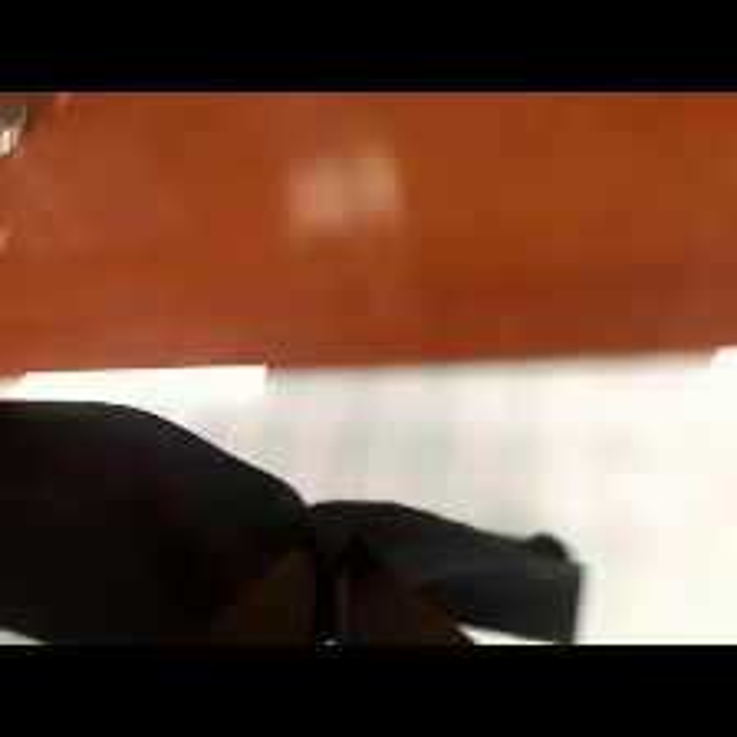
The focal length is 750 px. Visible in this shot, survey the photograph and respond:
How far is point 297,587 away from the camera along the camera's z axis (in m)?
0.160

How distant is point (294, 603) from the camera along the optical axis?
0.492 feet

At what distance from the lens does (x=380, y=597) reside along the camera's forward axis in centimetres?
15.3

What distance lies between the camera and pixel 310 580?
167 mm
